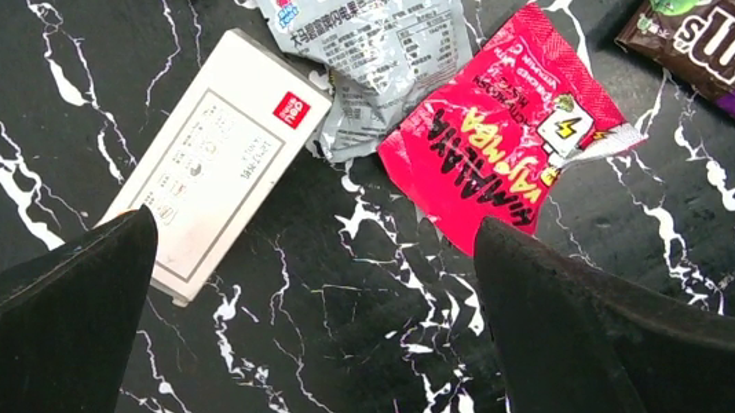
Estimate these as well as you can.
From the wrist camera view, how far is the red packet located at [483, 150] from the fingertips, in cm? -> 12.8 centimeters
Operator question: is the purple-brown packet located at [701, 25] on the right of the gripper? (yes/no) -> yes
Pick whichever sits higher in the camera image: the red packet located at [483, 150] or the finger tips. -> the red packet located at [483, 150]
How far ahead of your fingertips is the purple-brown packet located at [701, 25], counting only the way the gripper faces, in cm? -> 11.6 centimeters
